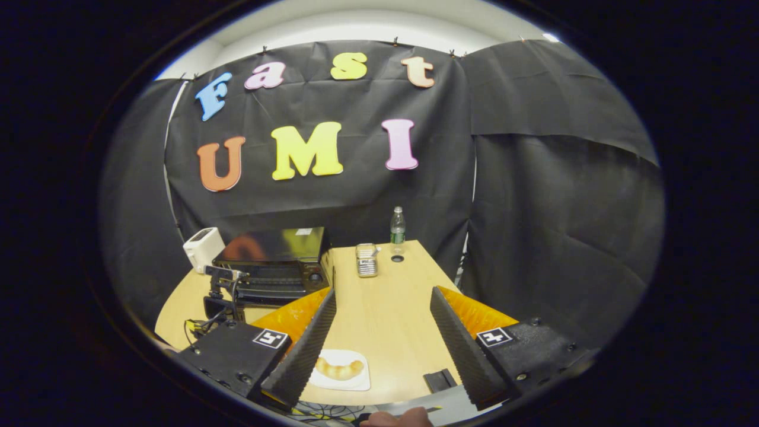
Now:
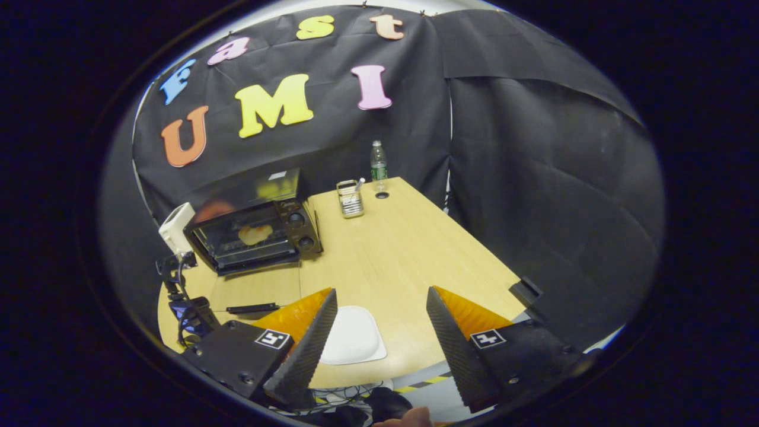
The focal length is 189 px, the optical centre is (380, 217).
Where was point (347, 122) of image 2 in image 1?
[373, 181]
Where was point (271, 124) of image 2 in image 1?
[303, 172]
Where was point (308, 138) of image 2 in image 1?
[335, 192]
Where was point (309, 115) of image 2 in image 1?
[339, 169]
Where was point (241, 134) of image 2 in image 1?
[274, 176]
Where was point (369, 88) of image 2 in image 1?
[398, 146]
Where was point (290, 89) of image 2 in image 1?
[323, 138]
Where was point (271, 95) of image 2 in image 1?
[305, 140]
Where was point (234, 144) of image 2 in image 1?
[267, 184]
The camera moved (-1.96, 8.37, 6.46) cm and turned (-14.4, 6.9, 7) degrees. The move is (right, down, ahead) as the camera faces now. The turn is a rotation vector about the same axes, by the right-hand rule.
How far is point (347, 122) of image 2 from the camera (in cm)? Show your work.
In image 1: (373, 181)
Lens distortion: too large to triangulate
Depth ~ 77.1 cm
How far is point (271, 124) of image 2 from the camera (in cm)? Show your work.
In image 1: (303, 172)
Lens distortion: too large to triangulate
Depth ~ 64.8 cm
